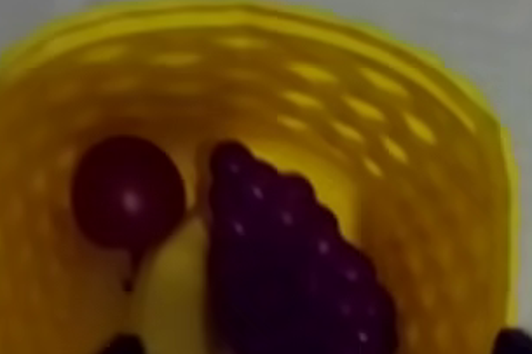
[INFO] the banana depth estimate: 27.8 cm
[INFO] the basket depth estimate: 25.2 cm
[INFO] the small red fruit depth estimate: 28.7 cm
